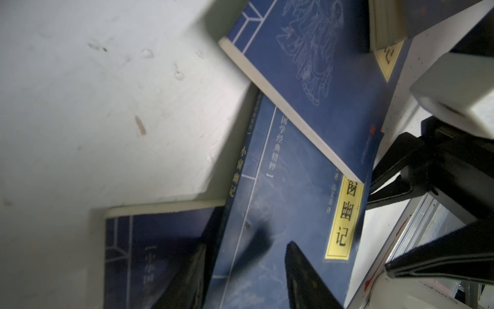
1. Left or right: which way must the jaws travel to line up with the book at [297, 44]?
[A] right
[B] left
A
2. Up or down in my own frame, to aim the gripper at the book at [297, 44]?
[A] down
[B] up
B
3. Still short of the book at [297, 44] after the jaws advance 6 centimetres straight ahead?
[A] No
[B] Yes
A
